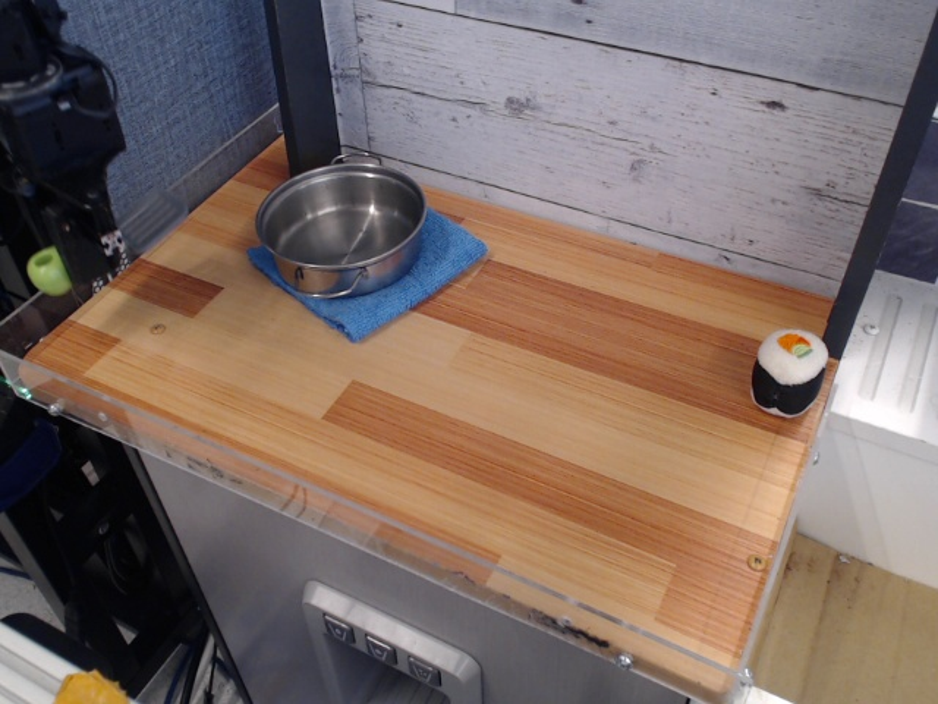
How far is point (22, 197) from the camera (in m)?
0.45
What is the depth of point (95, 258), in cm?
46.2
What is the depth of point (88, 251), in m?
0.46
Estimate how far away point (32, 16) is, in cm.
39.0
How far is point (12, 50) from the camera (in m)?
0.39
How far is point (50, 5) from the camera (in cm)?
39.9
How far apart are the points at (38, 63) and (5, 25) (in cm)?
2.0
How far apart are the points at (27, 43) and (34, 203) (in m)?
0.10
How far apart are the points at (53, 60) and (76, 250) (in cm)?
8.9
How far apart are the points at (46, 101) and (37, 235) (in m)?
0.09
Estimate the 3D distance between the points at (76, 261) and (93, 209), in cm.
4.5
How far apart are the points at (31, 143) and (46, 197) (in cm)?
4.7
